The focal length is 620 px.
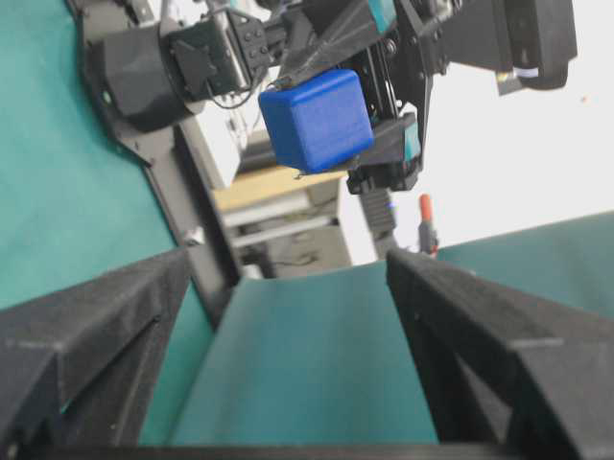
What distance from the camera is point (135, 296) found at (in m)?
0.12

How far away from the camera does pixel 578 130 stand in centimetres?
257.0

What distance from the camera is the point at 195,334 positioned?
827mm

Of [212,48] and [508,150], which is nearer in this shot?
[212,48]

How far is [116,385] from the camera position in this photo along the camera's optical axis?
0.12 meters

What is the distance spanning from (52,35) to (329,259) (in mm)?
2002

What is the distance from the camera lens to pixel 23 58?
587 mm

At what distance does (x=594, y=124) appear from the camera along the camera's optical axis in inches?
100.71

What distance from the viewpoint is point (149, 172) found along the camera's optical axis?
0.77m

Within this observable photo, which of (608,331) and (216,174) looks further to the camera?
(216,174)

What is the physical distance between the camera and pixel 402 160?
36.2cm

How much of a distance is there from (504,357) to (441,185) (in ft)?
8.77

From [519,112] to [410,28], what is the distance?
7.808 feet

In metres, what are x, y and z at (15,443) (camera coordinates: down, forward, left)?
(0.026, 0.078, 0.036)

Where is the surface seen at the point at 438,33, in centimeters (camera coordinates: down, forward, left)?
(-12.8, 38.6, -8.5)

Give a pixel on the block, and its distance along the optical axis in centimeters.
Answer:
(318, 119), 29.5 centimeters

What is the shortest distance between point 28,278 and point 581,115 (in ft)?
8.23

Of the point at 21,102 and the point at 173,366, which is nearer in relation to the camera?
the point at 21,102
